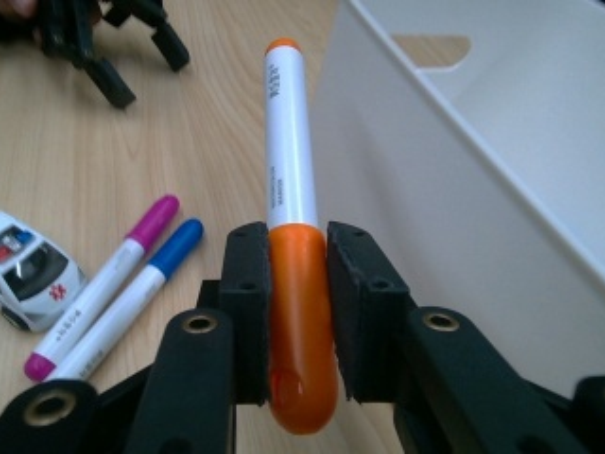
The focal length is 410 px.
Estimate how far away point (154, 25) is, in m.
0.371
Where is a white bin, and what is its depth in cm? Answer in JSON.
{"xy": [488, 156], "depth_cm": 13.1}
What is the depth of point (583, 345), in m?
0.114
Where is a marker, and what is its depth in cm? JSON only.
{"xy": [72, 326], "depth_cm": 20.9}
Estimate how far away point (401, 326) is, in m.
0.073
